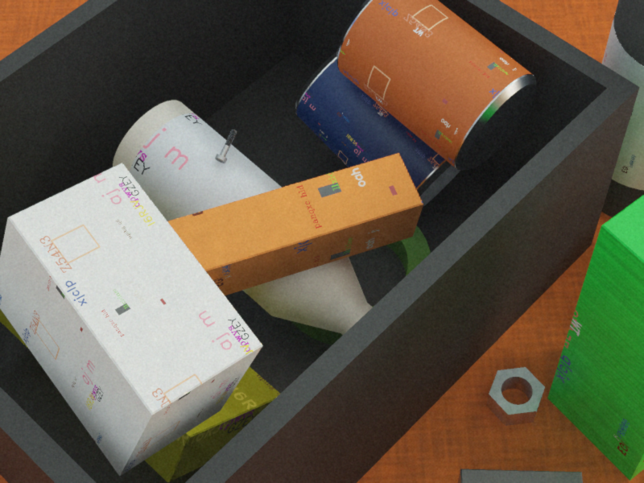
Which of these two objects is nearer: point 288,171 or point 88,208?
point 88,208

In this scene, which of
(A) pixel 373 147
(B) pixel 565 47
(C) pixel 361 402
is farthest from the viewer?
(A) pixel 373 147

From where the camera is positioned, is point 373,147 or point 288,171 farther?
point 288,171

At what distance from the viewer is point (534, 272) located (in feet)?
2.546

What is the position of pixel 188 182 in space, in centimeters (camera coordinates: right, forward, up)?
(-8.5, 75.9, 3.8)

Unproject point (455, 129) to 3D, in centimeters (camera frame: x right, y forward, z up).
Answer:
(8.0, 70.8, 6.7)

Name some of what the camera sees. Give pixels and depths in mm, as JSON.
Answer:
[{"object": "box", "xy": [303, 224], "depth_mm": 695}, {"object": "bolt", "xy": [225, 148], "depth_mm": 760}]

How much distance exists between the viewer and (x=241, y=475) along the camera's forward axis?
584 mm

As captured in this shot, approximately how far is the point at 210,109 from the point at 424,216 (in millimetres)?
188

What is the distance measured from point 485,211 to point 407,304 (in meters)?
0.075

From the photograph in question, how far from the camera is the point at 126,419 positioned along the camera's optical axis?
1.873 ft

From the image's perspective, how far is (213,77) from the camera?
89.0 cm

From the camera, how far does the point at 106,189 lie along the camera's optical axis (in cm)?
59.6

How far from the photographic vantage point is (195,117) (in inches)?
31.12

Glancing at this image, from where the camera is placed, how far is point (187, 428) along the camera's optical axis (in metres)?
0.629

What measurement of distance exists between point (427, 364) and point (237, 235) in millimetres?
139

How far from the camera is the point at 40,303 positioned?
0.589 metres

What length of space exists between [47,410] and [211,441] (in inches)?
5.41
